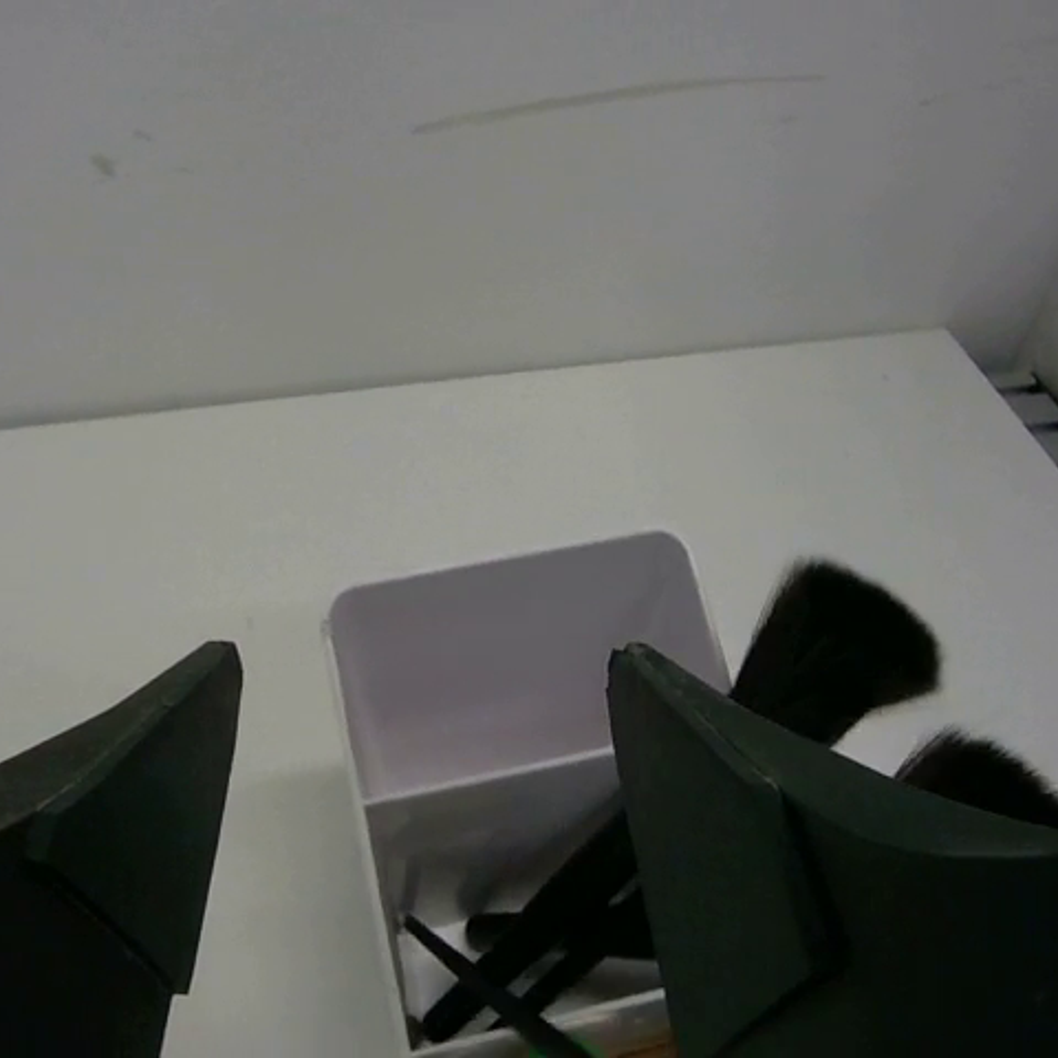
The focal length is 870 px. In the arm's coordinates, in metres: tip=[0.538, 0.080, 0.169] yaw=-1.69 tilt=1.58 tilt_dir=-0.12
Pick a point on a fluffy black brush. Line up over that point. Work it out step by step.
Fluffy black brush: at (843, 651)
Spot straight below the gripper: (456, 941)
Gap right in the image ≈ 0.085 m
Gap up in the image ≈ 0.018 m
Image right, in the arm's axes = (cos(yaw), sin(yaw)) = (cos(-1.69), sin(-1.69)) = (-0.119, -0.993)
Image up, in the arm's axes = (-sin(yaw), cos(yaw)) = (0.993, -0.119)
Move = gap right · image right + gap up · image up = 0.085 · (-0.119, -0.993) + 0.018 · (0.993, -0.119) = (0.008, -0.087) m
New position = tip + move = (0.538, 0.080) + (0.008, -0.087) = (0.546, -0.007) m
Length of the move = √(0.008² + (-0.087)²) = 0.087 m
Lined up to begin with (within 0.02 m)? 0.087 ≥ 0.02, so no
